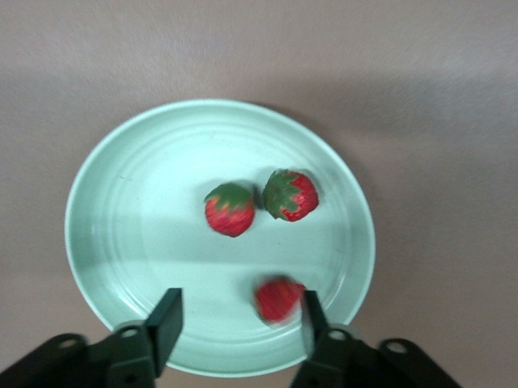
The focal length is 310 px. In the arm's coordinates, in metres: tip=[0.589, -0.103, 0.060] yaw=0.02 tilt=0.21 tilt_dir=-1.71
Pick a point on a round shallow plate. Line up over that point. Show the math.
Round shallow plate: pixel (139, 238)
Spot straight below the gripper: (249, 259)
Offset right in the picture ≈ -0.078 m
Offset up in the picture ≈ 0.018 m
Picture right, in the arm's axes = (cos(yaw), sin(yaw)) = (cos(0.02), sin(0.02)) = (1.000, 0.020)
Picture up, in the arm's axes = (-sin(yaw), cos(yaw)) = (-0.020, 1.000)
Move = offset right * picture right + offset up * picture up = -0.078 * (1.000, 0.020) + 0.018 * (-0.020, 1.000) = (-0.078, 0.016) m
Goal = tip + move = (0.589, -0.103) + (-0.078, 0.016) = (0.511, -0.087) m
Length of the move = sqrt((-0.078)^2 + 0.016^2) = 0.080 m
Lined up already (within 0.02 m)? 0.080 >= 0.02, so no
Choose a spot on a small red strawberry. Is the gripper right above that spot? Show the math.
Small red strawberry: pixel (290, 196)
Spot straight below the gripper: (249, 259)
Offset right in the picture ≈ 0.027 m
Offset up in the picture ≈ 0.055 m
Picture right, in the arm's axes = (cos(yaw), sin(yaw)) = (cos(0.02), sin(0.02)) = (1.000, 0.020)
Picture up, in the arm's axes = (-sin(yaw), cos(yaw)) = (-0.020, 1.000)
Move = offset right * picture right + offset up * picture up = 0.027 * (1.000, 0.020) + 0.055 * (-0.020, 1.000) = (0.026, 0.056) m
Goal = tip + move = (0.589, -0.103) + (0.026, 0.056) = (0.615, -0.047) m
Length of the move = sqrt(0.026^2 + 0.056^2) = 0.062 m
Lined up (within 0.02 m)? 0.062 >= 0.02, so no
